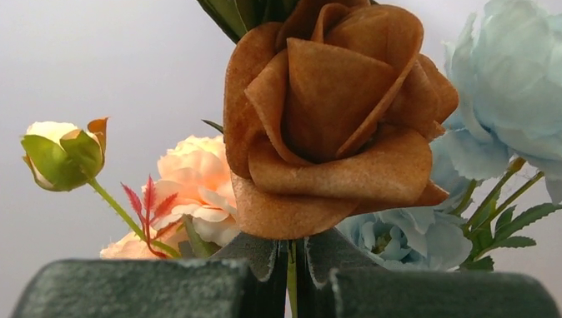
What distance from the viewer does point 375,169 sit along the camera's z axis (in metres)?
0.072

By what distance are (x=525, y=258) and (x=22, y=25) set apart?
64.9 cm

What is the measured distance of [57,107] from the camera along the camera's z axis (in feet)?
1.127

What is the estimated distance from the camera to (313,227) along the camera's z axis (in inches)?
2.99

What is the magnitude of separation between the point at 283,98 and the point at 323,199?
2.3 cm

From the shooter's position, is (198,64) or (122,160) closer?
(122,160)

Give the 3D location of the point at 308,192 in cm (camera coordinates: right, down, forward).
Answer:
(0.6, 0.7, 7.4)

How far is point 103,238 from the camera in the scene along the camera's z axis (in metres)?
0.347

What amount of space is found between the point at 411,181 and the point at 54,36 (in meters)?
0.392

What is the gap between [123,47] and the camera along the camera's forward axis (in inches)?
15.55

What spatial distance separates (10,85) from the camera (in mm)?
321

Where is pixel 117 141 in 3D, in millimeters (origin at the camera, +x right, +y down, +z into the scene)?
(-168, -18, 378)

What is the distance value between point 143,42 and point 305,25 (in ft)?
1.256

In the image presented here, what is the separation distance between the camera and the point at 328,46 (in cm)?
6.9

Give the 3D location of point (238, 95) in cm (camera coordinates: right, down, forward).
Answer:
(-0.9, -1.4, 7.6)

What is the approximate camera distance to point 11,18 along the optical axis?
33.0 centimetres

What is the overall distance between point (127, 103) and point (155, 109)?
0.102 ft

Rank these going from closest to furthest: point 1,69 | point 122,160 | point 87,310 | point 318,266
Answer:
point 87,310, point 318,266, point 1,69, point 122,160

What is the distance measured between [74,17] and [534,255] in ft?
2.055

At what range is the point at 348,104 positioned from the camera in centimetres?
7.3

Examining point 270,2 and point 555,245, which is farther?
point 555,245

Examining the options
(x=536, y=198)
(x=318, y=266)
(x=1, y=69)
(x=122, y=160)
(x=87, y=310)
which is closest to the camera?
(x=87, y=310)

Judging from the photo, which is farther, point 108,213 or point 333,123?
point 108,213
